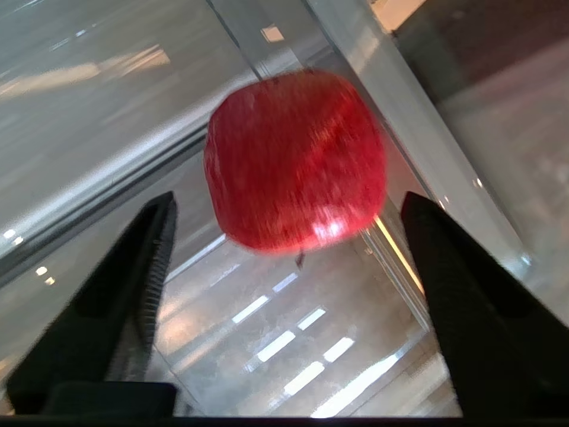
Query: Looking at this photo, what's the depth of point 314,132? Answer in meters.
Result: Around 0.138 m
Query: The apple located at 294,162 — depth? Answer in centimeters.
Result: Around 13.6 cm
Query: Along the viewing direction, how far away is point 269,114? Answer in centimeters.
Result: Around 14.0 cm
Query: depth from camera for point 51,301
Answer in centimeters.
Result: Around 22.7 cm
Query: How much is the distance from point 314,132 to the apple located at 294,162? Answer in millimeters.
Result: Around 13 mm
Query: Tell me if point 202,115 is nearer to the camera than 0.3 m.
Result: Yep
